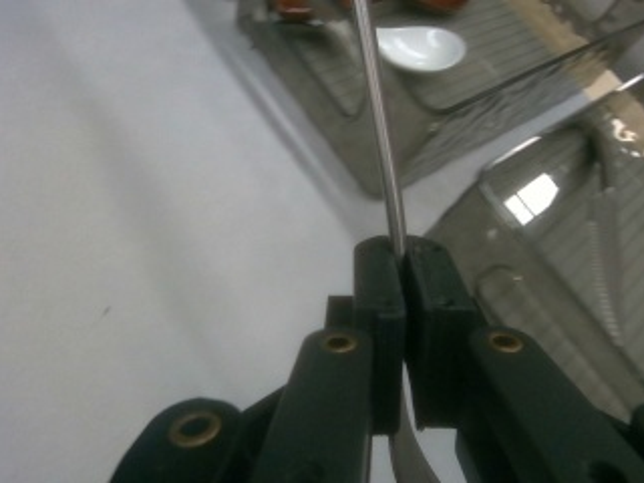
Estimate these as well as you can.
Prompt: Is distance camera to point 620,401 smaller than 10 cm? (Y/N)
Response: N.

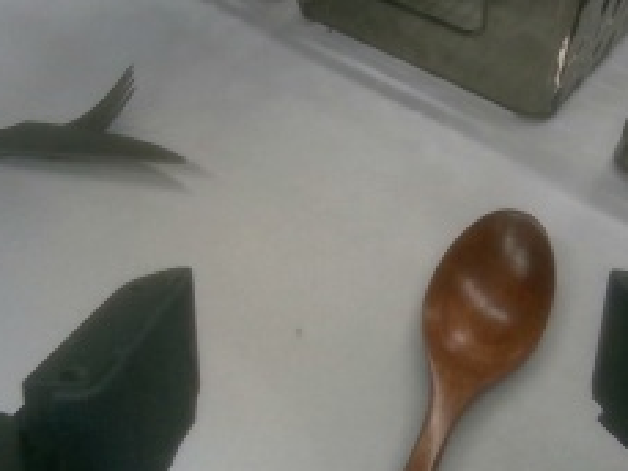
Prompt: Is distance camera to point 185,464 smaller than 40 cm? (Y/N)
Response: Y.

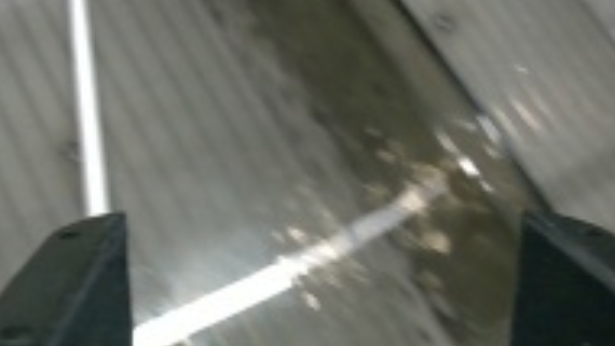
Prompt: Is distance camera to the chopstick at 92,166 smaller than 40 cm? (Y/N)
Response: Y.

